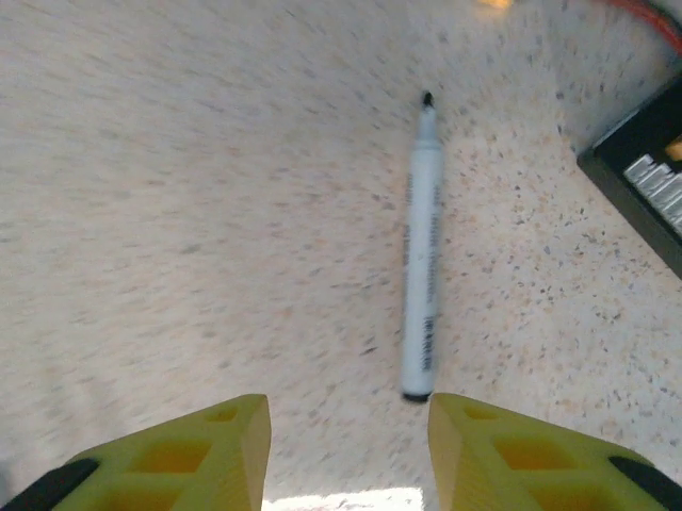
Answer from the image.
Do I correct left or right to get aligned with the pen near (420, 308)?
Pretty sure it's right.

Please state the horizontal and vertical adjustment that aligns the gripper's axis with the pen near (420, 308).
It's 0.032 meters right and 0.028 meters down in the gripper's frame.

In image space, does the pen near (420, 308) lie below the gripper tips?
No.

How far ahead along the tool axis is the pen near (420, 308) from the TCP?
Still 0.087 meters.

